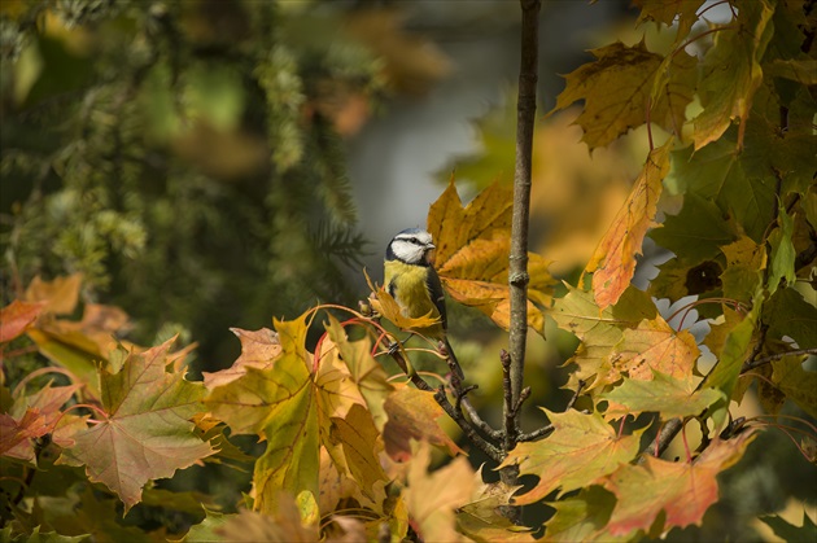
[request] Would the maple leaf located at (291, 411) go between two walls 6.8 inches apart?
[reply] yes
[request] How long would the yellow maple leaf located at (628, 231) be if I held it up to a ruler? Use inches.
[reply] 4.2 inches
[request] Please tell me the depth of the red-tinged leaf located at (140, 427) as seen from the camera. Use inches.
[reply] 34.0 inches
